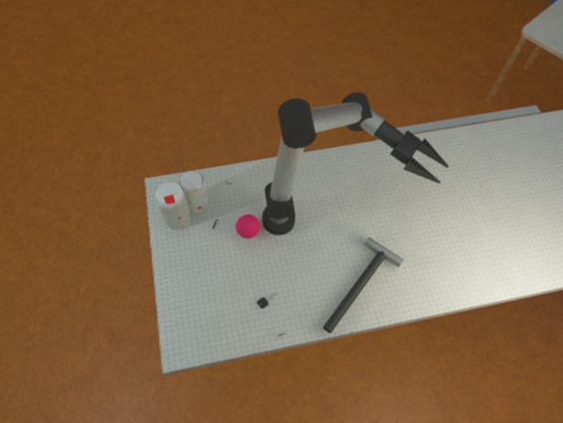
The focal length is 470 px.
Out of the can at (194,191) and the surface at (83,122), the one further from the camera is the surface at (83,122).
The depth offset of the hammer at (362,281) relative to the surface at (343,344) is -0.69 m.
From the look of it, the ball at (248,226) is 1.24 m from the camera.
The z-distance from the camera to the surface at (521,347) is 1.91 m.
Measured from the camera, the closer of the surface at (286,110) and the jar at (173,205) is the surface at (286,110).
